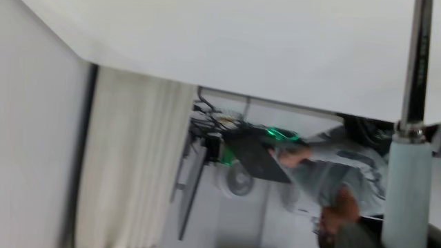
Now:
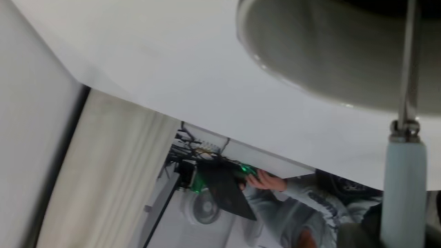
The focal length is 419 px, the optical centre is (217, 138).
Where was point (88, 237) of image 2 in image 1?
[123, 216]
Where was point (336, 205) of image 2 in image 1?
[371, 156]
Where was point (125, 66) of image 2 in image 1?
[126, 31]
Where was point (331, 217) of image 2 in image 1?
[369, 169]
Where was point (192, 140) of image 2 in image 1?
[213, 110]
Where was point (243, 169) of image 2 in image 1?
[270, 133]
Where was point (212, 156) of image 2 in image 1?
[235, 124]
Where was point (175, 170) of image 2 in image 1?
[201, 145]
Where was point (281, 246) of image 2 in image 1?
[321, 206]
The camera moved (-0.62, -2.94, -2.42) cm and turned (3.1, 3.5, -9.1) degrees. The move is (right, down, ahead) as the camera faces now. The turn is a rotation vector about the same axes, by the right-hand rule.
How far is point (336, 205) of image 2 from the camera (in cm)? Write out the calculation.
In image 1: (371, 156)
Lens distortion: small
Without the rotation = (371, 156) rotated by (-3.1, -3.5, 9.1) degrees = (337, 200)
Parallax in y = 200 - 205 = -5 px, too small to triangulate
Depth by eye ≈ 172.0 cm
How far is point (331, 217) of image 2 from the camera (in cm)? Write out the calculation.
In image 1: (369, 169)
Lens distortion: small
Without the rotation = (369, 169) rotated by (-3.1, -3.5, 9.1) degrees = (333, 212)
Parallax in y = 212 - 217 = -5 px, too small to triangulate
Depth by eye ≈ 178.2 cm
